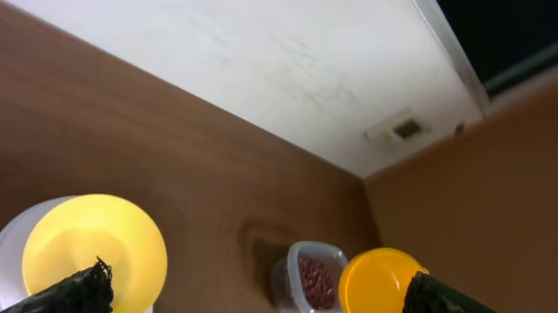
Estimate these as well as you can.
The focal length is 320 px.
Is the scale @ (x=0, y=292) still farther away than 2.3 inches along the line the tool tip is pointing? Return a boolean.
True
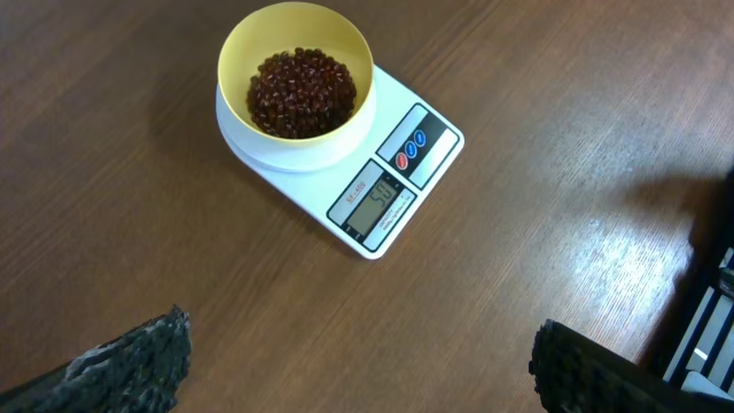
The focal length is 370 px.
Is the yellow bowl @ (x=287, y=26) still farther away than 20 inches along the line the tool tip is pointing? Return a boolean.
False
